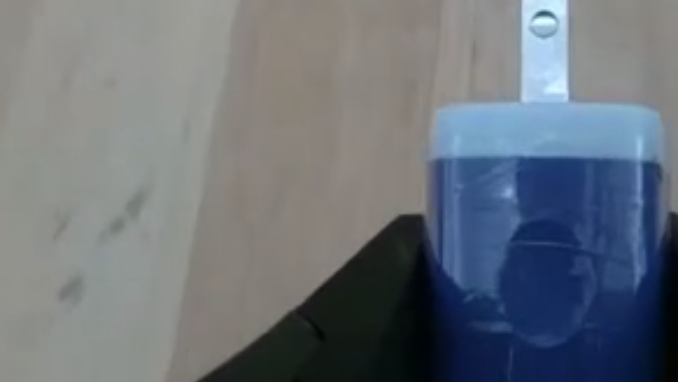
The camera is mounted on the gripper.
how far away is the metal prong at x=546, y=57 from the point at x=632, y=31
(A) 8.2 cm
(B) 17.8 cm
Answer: (A)
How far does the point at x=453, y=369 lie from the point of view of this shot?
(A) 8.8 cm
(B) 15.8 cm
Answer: (A)
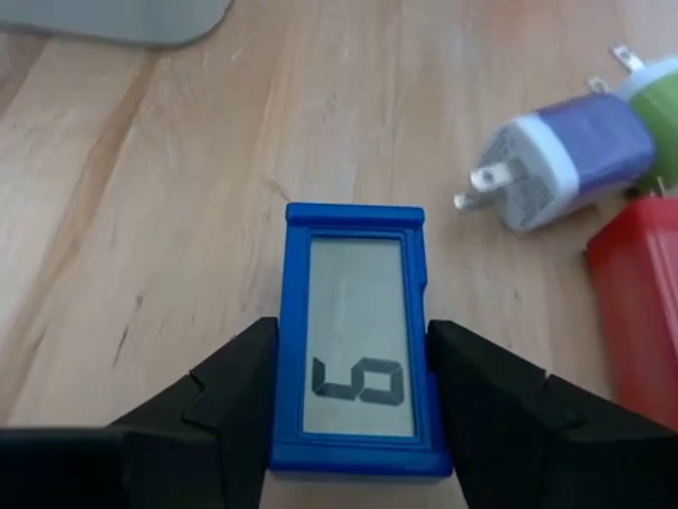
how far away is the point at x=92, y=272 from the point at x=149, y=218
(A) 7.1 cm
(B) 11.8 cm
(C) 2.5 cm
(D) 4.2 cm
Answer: (C)
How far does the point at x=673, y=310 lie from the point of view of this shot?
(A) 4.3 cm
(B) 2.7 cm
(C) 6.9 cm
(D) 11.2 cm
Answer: (D)
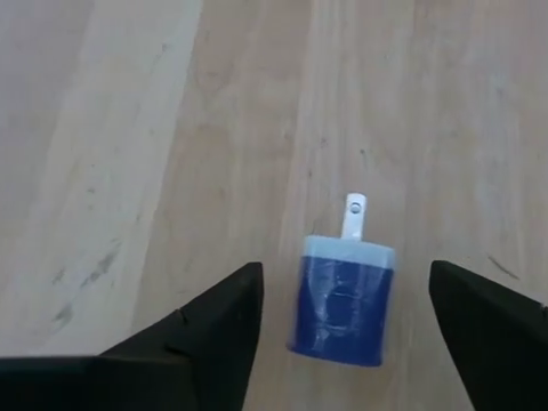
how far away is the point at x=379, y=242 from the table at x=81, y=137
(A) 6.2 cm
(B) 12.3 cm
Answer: (B)
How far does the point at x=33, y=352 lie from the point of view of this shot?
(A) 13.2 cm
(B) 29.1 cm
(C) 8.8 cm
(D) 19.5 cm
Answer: (A)
